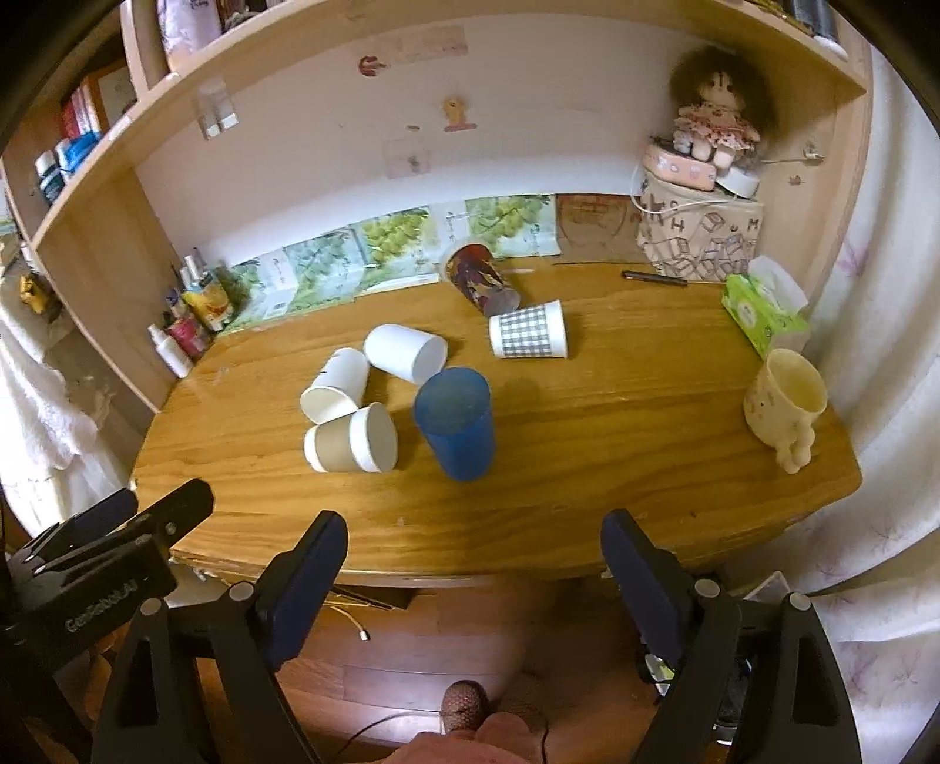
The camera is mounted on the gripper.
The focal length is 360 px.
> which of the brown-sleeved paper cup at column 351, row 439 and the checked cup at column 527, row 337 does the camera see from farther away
The checked cup is further away.
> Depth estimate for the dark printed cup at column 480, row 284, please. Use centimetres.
The dark printed cup at column 480, row 284 sits about 46.4 centimetres away.
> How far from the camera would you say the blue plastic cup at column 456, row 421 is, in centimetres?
Close to 28.4 centimetres.
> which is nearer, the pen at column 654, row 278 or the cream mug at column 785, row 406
Looks like the cream mug.
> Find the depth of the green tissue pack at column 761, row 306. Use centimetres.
Close to 37.1 centimetres.
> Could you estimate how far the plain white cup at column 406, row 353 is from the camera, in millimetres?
I'd say 406 millimetres.
